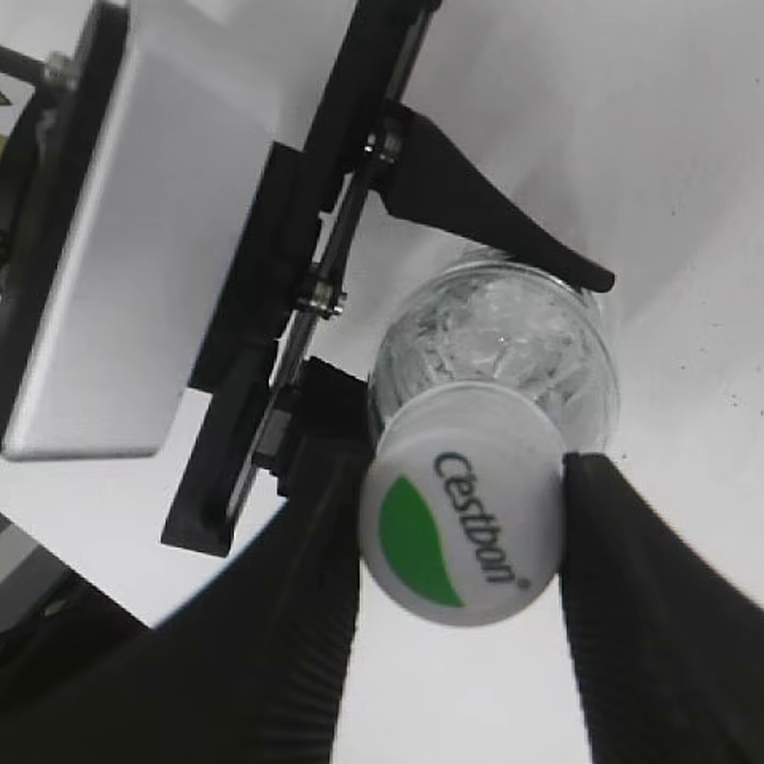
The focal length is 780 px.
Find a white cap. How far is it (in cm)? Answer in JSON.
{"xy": [462, 492], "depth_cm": 11.3}
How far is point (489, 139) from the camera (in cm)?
26.8
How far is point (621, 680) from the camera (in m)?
0.087
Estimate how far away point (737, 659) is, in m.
0.069
